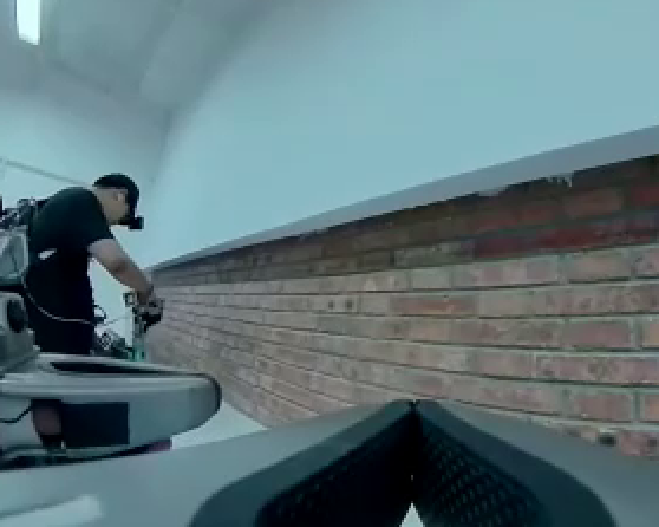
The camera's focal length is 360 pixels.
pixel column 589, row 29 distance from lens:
0.4 metres
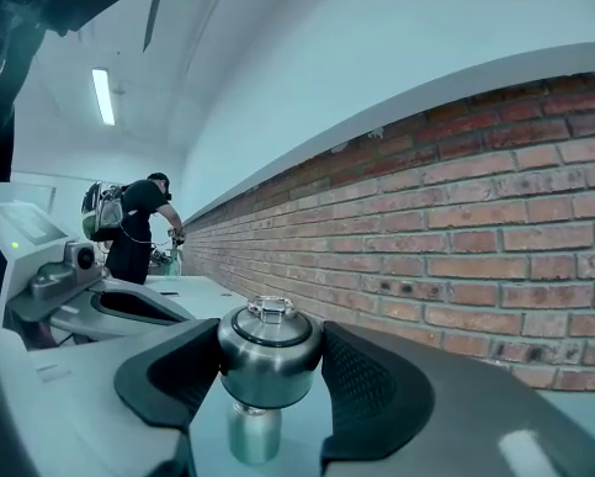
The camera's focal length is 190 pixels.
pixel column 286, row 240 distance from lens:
0.8 metres
